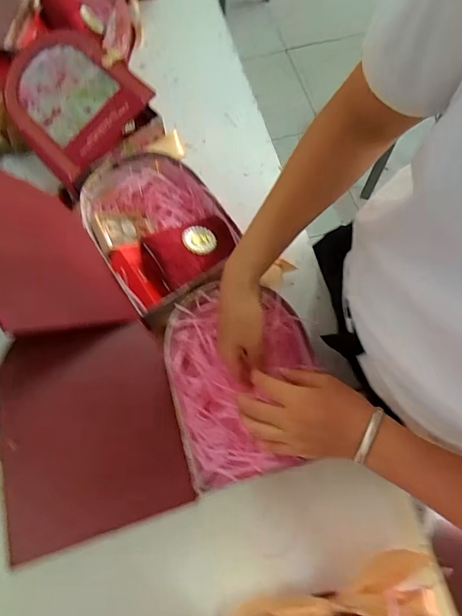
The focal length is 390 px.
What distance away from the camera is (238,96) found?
0.673 m

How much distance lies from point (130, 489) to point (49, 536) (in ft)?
0.257

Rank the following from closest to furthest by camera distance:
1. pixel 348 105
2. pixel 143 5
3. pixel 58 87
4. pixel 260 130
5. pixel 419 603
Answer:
pixel 348 105 < pixel 419 603 < pixel 58 87 < pixel 260 130 < pixel 143 5

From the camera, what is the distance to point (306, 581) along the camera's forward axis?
1.531 ft

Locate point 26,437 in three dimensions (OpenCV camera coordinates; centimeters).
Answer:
(-19.1, 12.0, 36.5)

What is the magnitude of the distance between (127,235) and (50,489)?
0.324 m

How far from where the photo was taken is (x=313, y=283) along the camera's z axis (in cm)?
59.3

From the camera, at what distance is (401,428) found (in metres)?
0.351

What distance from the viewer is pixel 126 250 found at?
0.524 metres

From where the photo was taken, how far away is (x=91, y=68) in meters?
0.543

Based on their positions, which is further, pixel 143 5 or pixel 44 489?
pixel 143 5

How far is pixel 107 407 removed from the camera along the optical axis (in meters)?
0.418

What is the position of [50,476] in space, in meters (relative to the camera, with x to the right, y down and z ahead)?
(-0.167, 0.154, 0.362)

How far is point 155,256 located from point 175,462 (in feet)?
0.779

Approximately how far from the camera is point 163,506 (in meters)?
0.393

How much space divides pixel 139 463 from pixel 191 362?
0.128 metres

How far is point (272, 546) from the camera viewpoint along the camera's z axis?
48.1 cm

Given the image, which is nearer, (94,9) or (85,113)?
(85,113)

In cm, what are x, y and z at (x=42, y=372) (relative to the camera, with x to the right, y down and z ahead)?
(-19.1, 6.3, 39.3)

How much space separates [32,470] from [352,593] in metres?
0.341

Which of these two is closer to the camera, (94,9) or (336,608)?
(336,608)

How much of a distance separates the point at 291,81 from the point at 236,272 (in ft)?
5.085

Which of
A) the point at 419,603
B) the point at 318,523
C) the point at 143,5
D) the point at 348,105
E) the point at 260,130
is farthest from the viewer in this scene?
the point at 143,5
